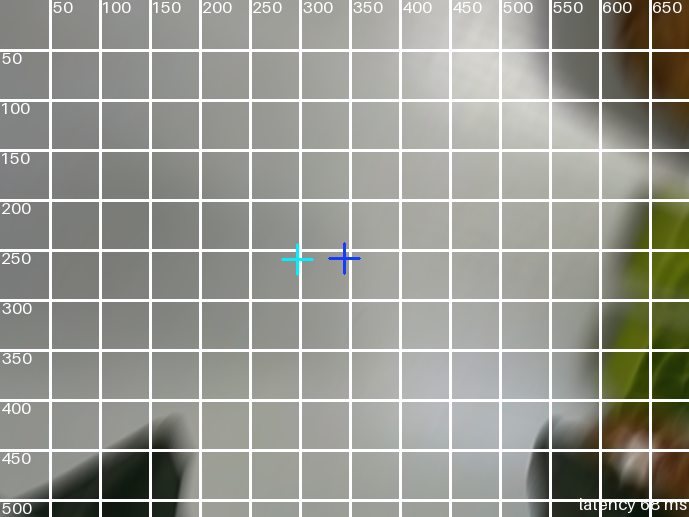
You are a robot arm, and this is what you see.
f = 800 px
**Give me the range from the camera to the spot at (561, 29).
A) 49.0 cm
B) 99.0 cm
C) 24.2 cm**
C) 24.2 cm

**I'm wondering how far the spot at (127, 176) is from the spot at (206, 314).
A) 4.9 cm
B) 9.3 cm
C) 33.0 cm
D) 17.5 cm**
A) 4.9 cm

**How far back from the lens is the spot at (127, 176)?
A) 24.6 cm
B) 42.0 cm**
A) 24.6 cm

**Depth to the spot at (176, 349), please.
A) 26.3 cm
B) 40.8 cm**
A) 26.3 cm

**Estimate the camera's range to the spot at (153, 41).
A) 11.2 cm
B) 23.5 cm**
B) 23.5 cm

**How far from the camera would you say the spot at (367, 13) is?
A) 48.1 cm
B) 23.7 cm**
B) 23.7 cm

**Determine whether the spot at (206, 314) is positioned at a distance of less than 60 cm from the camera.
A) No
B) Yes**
B) Yes

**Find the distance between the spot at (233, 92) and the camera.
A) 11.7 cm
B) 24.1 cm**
B) 24.1 cm

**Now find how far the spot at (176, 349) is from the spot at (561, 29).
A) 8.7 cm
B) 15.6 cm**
B) 15.6 cm

